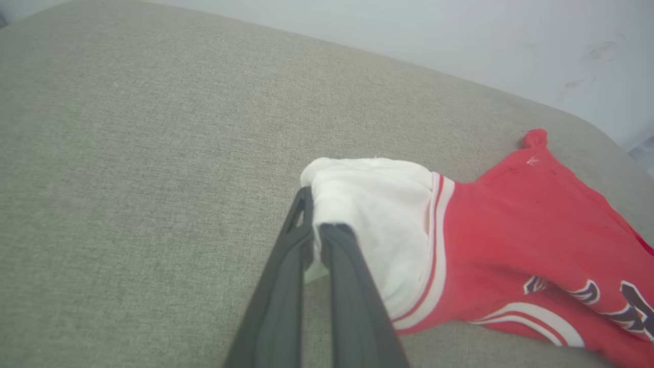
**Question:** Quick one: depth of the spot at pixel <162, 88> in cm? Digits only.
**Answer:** 23.6

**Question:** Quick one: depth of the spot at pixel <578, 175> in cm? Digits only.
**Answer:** 32.5

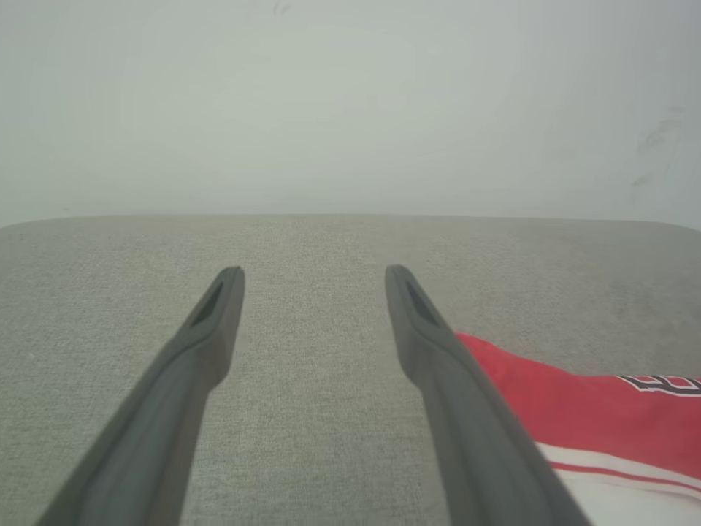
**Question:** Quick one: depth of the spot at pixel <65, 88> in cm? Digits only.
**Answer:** 49.9

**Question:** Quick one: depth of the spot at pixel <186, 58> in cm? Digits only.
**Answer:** 50.7

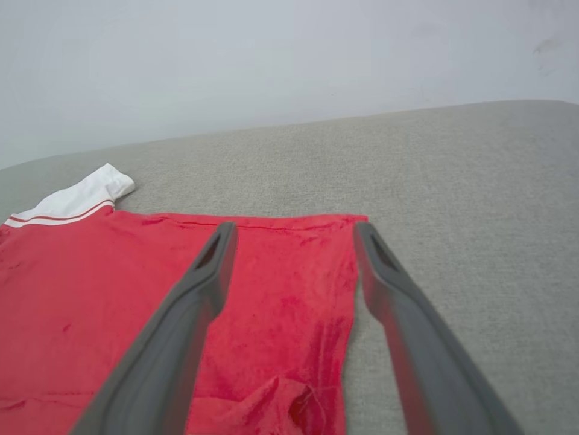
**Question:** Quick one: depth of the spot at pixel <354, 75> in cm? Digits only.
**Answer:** 54.5

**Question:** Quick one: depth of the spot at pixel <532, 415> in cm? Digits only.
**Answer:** 15.1

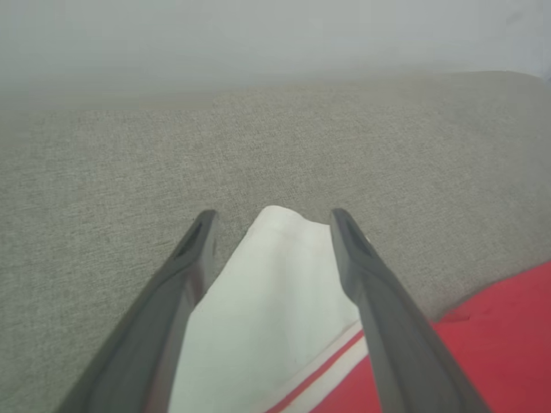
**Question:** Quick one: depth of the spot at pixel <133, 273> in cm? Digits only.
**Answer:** 16.5

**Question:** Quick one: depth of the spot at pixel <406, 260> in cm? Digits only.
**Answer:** 20.2

